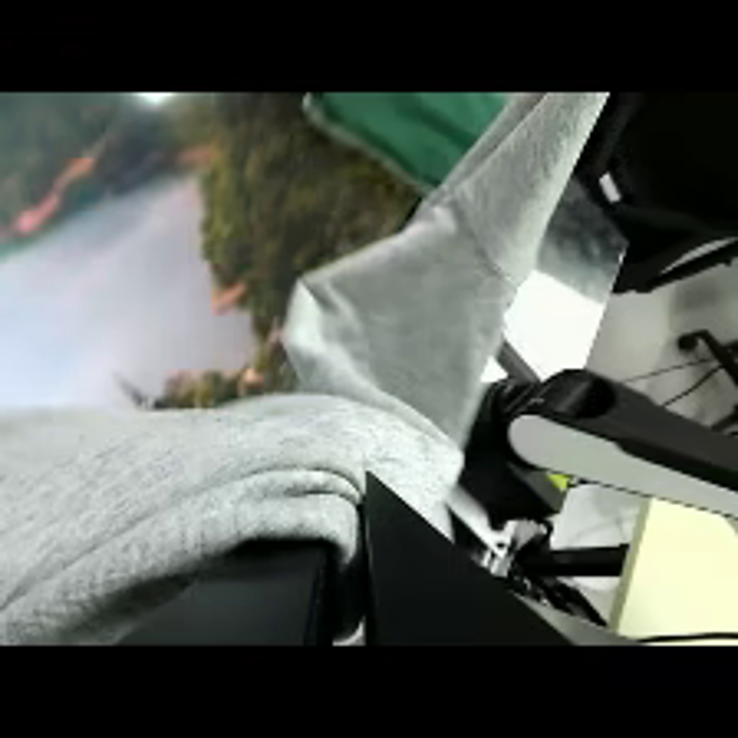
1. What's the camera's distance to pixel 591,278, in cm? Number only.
106.3
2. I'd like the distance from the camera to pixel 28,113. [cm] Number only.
60.9
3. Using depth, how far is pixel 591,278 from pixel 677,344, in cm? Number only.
177.3
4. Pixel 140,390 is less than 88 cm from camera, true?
Yes.
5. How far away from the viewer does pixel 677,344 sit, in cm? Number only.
265.3
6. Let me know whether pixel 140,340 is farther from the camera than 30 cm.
Yes.
